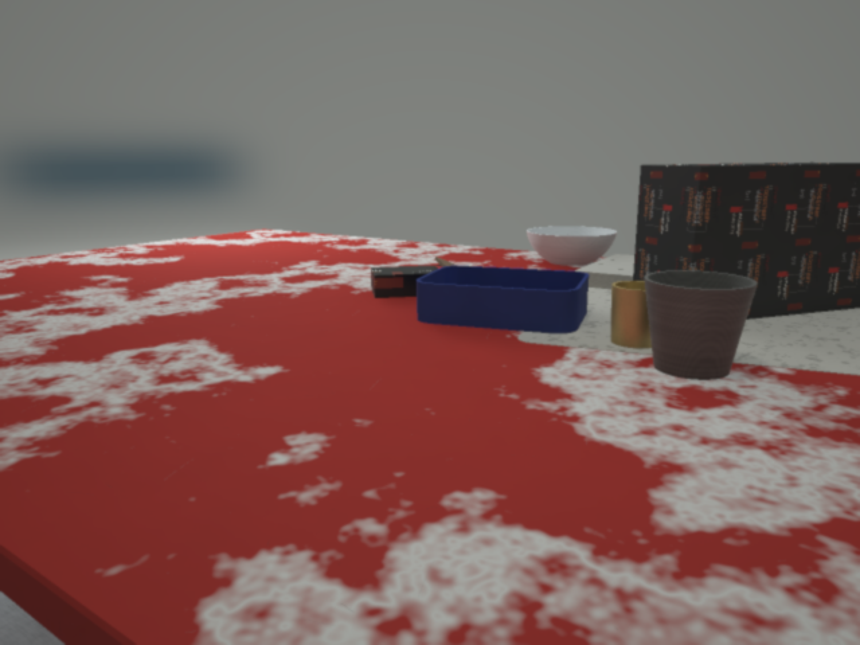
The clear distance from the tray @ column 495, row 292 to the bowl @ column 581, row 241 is 27.6 cm.
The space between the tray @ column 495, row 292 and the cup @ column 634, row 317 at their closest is 3.9 cm.
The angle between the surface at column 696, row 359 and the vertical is 10°.
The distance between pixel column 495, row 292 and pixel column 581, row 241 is 41.2 cm.
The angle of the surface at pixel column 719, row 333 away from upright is 10°.
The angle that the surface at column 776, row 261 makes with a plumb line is 0°.
